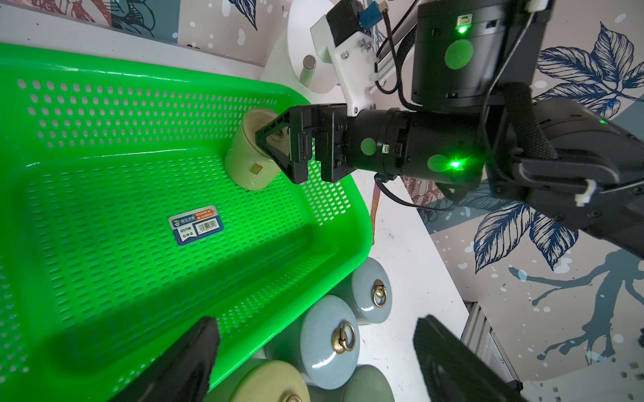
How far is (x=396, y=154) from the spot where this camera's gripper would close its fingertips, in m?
0.134

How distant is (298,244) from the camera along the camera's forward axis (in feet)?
1.183

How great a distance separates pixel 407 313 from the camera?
465mm

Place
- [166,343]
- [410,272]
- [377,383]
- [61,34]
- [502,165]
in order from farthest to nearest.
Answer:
[410,272]
[61,34]
[377,383]
[166,343]
[502,165]

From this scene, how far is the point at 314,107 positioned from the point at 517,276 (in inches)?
28.57

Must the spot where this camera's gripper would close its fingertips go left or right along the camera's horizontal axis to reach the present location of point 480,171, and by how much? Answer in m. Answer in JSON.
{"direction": "right", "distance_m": 0.110}

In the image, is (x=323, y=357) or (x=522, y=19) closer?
(x=522, y=19)

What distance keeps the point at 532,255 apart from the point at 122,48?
91.3cm

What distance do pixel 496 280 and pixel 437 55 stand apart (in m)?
0.724

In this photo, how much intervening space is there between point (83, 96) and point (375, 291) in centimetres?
35.4

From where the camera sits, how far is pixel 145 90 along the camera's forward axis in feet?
0.726

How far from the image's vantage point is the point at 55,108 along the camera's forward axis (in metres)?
0.190

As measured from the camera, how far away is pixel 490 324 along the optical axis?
66.3cm

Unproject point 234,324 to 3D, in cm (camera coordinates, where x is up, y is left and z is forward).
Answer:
(-11.2, 7.8, 21.0)

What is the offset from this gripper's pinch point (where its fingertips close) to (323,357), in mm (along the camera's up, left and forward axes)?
(-95, -5, 123)

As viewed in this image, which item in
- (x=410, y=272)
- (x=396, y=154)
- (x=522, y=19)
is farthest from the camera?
(x=410, y=272)

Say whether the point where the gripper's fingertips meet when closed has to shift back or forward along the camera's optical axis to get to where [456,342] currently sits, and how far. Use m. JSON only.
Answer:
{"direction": "back", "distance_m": 0.018}

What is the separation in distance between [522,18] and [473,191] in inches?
3.65

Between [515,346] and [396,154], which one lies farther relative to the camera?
[515,346]

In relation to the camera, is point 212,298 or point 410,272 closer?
point 212,298

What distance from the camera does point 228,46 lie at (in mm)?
440

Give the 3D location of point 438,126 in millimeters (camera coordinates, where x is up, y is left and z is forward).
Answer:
(48, -87, 164)

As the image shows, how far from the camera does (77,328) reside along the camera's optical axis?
0.625 ft

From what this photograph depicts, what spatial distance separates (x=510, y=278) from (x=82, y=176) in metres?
0.881

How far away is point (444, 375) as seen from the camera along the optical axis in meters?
0.077

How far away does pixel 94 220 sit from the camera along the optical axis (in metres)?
0.223

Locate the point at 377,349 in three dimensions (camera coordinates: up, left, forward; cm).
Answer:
(-24.1, -10.0, 38.0)
